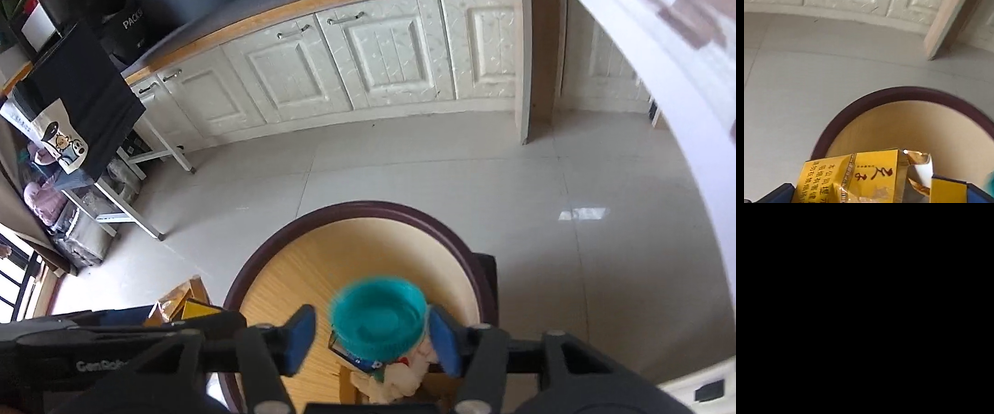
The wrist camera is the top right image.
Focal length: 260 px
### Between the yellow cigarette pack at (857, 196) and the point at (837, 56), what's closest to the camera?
The nearer one is the yellow cigarette pack at (857, 196).

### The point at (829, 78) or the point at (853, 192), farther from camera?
Probably the point at (829, 78).

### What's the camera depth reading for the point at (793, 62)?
It's about 92.2 centimeters away.

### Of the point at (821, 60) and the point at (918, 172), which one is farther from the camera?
It's the point at (821, 60).

